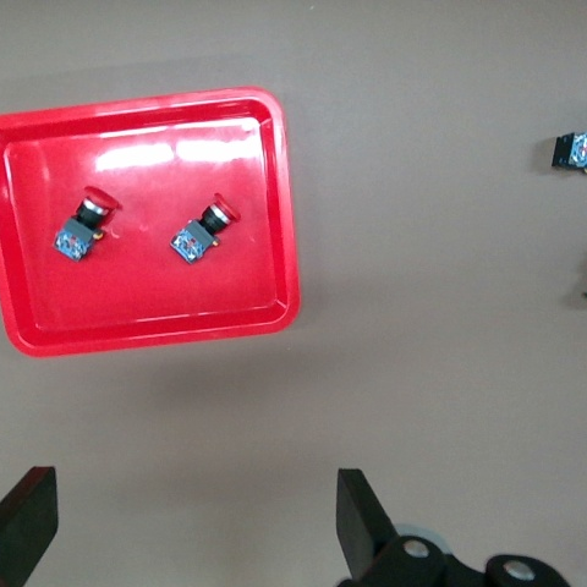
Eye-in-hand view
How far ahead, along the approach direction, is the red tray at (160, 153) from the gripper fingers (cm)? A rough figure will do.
37 centimetres
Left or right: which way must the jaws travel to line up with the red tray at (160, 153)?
left
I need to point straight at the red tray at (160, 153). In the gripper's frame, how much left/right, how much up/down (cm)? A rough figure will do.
left: 7 centimetres; up: 19 centimetres
